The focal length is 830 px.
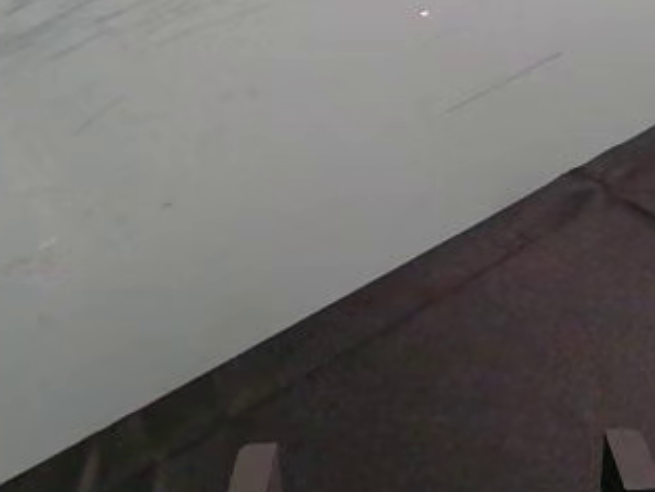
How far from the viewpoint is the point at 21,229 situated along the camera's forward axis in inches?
26.94

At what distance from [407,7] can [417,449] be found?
0.43 meters

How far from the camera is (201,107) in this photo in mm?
671

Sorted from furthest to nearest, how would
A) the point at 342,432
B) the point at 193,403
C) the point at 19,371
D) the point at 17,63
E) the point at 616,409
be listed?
1. the point at 19,371
2. the point at 17,63
3. the point at 193,403
4. the point at 342,432
5. the point at 616,409

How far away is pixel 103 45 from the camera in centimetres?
63.4

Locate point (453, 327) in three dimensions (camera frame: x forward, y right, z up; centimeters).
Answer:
(39.1, 5.9, -3.8)

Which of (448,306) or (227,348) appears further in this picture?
(227,348)

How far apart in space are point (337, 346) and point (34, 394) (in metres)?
0.42

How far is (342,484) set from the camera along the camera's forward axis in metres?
0.34

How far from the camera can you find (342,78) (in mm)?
685

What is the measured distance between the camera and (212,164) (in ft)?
2.27

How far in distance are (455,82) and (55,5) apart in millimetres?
329

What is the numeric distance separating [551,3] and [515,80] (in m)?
0.07

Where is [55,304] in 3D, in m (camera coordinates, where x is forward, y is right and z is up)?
(0.718, -0.223, -0.046)

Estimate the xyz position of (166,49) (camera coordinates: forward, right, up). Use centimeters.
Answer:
(64.5, -12.5, 15.4)

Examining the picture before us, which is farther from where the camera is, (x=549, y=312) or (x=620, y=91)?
(x=620, y=91)

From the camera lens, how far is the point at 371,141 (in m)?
0.71

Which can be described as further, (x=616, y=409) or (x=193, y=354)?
(x=193, y=354)

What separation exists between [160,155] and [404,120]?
20.8cm

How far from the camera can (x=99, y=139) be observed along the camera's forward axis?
0.67 metres

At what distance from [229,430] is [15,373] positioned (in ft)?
1.31

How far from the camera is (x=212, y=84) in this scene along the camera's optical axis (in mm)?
664

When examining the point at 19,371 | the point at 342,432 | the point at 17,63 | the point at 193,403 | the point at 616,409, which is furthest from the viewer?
the point at 19,371
